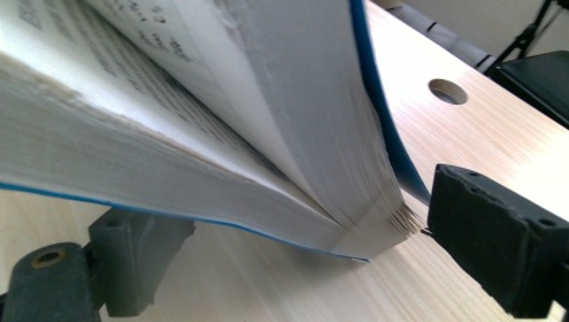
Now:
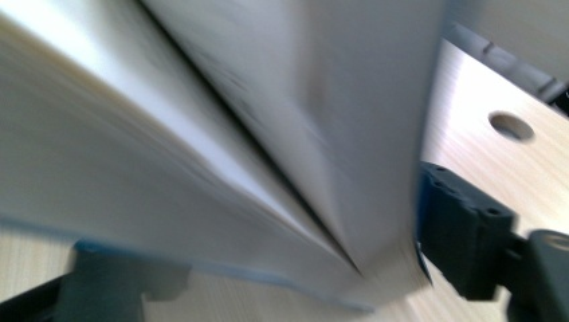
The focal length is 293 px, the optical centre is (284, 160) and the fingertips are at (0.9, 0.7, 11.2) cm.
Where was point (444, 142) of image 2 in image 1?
[392, 111]
